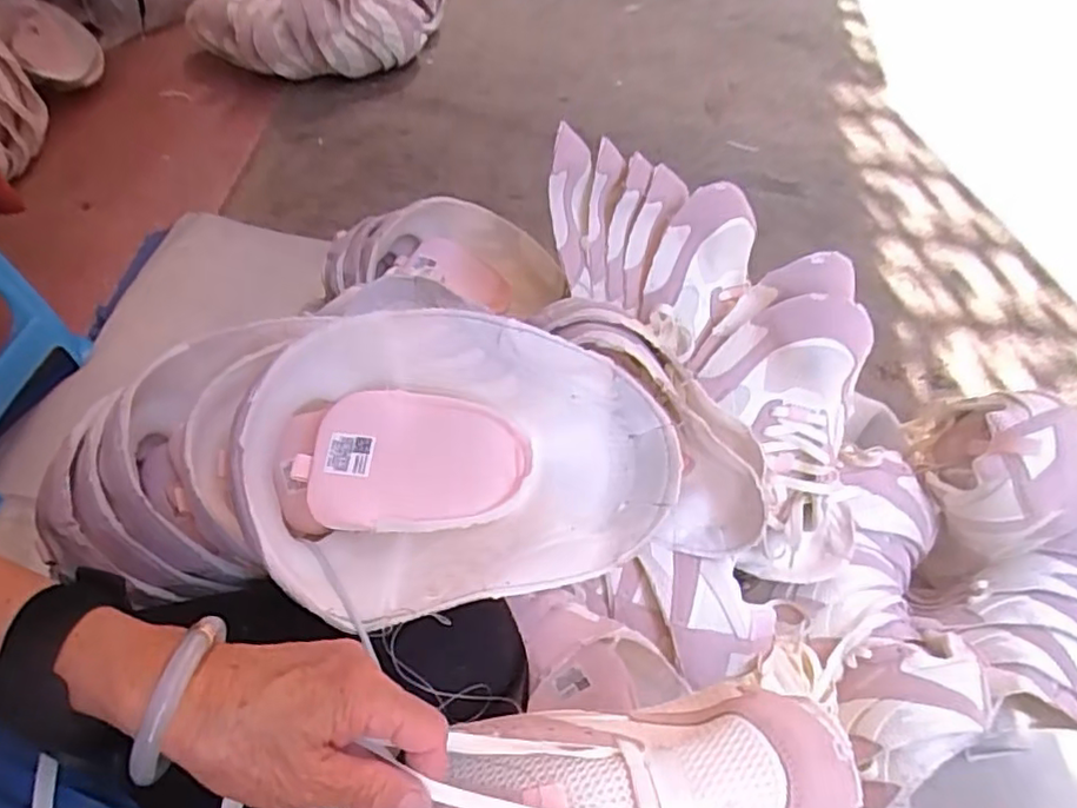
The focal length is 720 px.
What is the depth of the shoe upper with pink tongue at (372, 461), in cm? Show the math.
Opposite edges: (232, 469), (681, 469)
Actual span: about 24.3 cm
Apparent span = 681 - 232 = 449 px
Depth = focal length * actual span / apparent span = 720 * 24.3 / 449 = 39.0 cm
